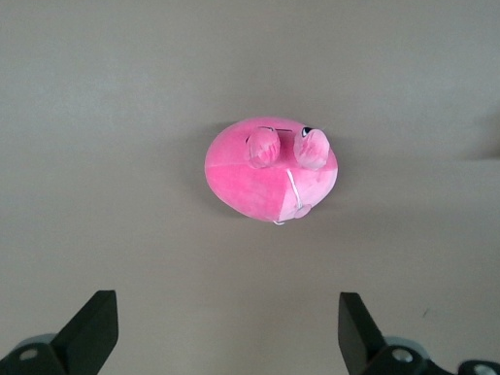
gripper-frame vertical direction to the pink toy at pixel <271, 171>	Up.
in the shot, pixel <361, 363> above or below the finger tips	Below.
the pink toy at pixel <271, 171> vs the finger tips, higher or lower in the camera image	Higher.
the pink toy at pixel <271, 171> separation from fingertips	0.319 m.
